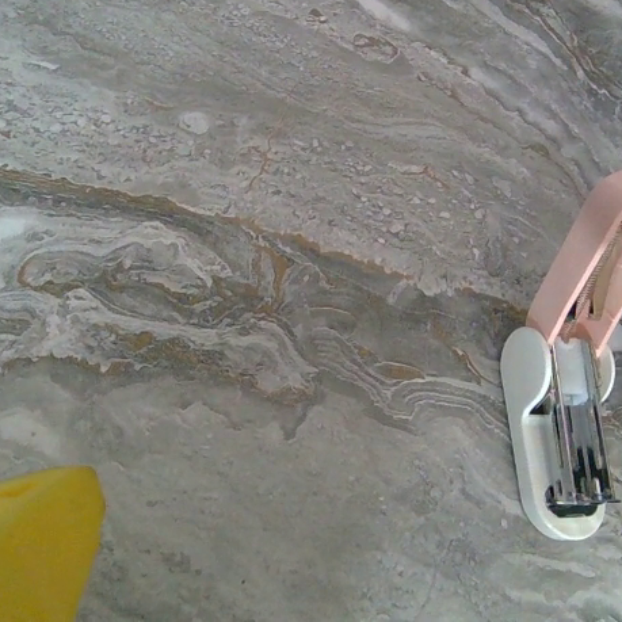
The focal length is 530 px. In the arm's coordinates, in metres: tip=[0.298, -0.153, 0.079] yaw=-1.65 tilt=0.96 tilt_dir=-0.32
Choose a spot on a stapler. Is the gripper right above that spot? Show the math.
Stapler: at (556, 361)
Going straight down, the gripper lands at: (290, 524)
Gap right in the image ≈ 0.078 m
Gap up in the image ≈ 0.048 m
Image right, in the arm's axes = (cos(yaw), sin(yaw)) = (cos(-1.65), sin(-1.65)) = (-0.079, -0.997)
Image up, in the arm's axes = (-sin(yaw), cos(yaw)) = (0.997, -0.079)
Move = gap right × image right + gap up × image up = 0.078 × (-0.079, -0.997) + 0.048 × (0.997, -0.079) = (0.042, -0.082) m
New position = tip + move = (0.298, -0.153) + (0.042, -0.082) = (0.340, -0.235) m
Distance to move = √(0.042² + (-0.082)²) = 0.092 m
Lined up (within 0.02 m)? 0.092 ≥ 0.02, so no
